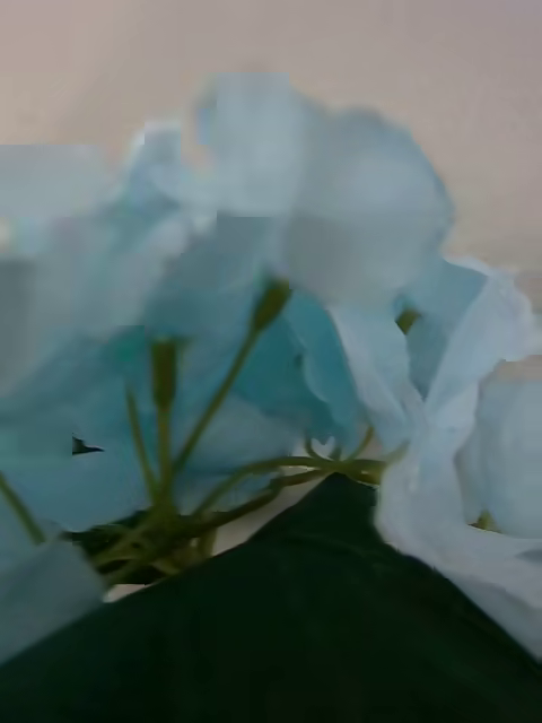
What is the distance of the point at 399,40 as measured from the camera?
0.11m

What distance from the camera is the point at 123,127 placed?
0.14 metres

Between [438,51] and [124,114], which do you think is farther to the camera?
[124,114]

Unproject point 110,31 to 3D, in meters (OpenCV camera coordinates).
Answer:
(-0.050, -0.107, 0.142)

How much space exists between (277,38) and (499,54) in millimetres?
58

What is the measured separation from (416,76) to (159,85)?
0.08 metres

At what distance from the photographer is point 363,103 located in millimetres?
117

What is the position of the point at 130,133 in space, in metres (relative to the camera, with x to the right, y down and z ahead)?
(-0.044, -0.075, 0.145)

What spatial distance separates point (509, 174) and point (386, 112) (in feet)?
0.12

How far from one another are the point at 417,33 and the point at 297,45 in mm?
32

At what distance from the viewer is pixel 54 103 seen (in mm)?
154

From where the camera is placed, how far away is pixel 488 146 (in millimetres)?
107

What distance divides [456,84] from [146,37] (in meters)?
0.10

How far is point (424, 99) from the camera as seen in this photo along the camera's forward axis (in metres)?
0.11

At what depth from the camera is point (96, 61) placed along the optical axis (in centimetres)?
14.5

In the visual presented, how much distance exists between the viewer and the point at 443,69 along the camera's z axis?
4.28 inches

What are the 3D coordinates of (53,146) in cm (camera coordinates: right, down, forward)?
(-7.5, -7.7, 15.6)

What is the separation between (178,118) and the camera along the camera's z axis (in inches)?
5.40
